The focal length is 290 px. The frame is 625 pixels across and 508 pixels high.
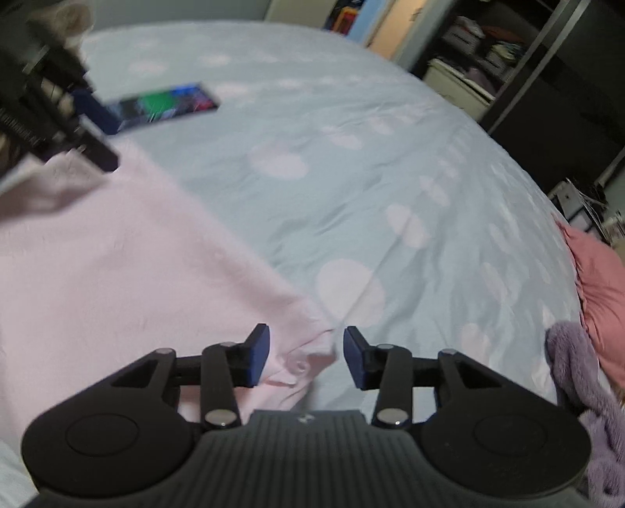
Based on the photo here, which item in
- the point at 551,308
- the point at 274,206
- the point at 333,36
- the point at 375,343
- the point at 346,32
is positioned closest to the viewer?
the point at 375,343

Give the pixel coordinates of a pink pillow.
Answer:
[602, 293]

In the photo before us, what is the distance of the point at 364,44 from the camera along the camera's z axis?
2753 mm

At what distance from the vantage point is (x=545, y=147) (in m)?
1.491

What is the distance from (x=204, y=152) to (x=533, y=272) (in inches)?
25.80

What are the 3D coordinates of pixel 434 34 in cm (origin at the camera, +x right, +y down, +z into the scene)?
(97.6, -177.0, 158.2)

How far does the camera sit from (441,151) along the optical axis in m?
0.609

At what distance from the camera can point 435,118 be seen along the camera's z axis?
777 mm

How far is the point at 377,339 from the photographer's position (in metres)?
0.258

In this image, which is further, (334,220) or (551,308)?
(551,308)

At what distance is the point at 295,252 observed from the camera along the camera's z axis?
276 millimetres

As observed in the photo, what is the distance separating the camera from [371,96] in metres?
0.637

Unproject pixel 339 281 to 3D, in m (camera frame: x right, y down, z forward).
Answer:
(0.029, 0.017, 0.277)

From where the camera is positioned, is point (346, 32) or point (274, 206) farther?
point (346, 32)

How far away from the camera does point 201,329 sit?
0.498ft

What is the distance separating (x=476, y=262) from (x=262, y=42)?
776 millimetres

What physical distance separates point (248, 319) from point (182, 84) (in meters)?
0.414

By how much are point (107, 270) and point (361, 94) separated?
2.200 ft
